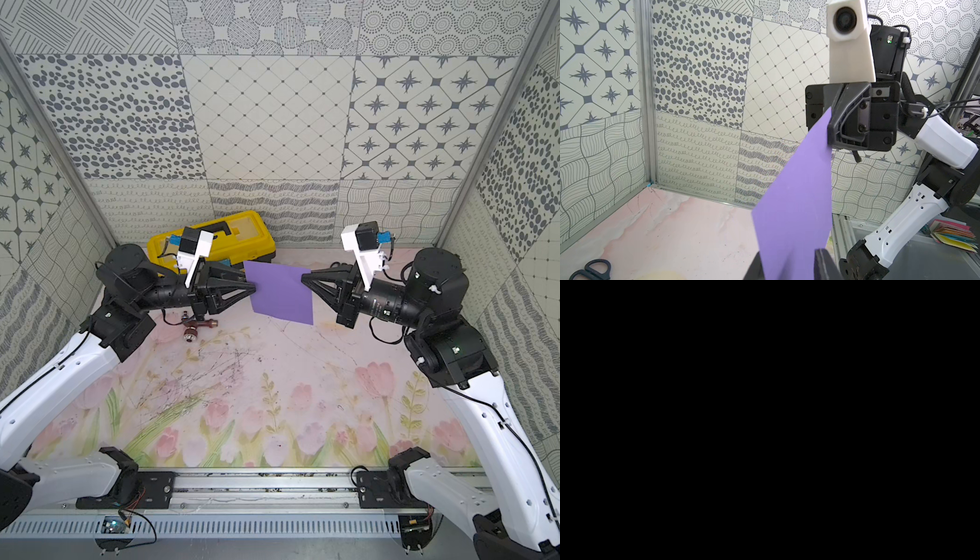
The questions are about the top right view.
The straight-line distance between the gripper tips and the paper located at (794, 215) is 1.9 cm.
